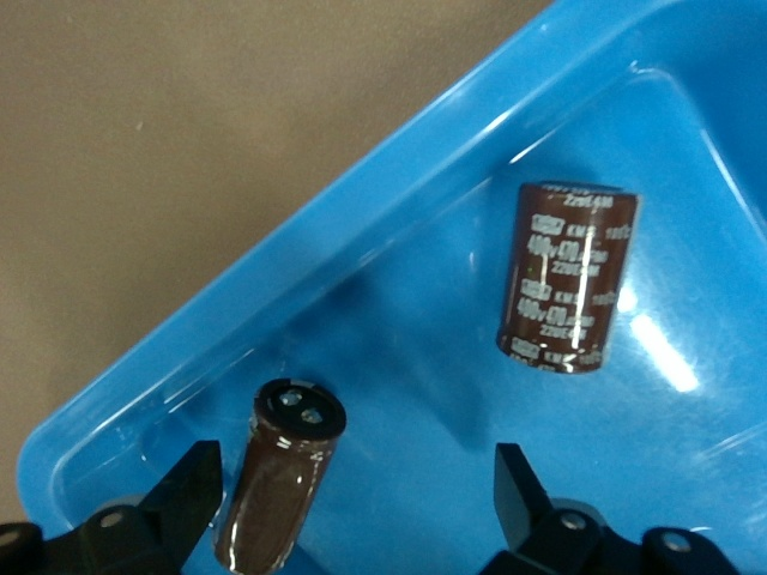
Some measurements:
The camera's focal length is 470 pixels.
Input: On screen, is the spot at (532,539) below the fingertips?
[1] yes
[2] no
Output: 1
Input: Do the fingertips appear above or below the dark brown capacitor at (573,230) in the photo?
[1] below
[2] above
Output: 1
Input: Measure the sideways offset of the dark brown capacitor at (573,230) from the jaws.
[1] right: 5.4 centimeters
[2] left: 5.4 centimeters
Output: 1
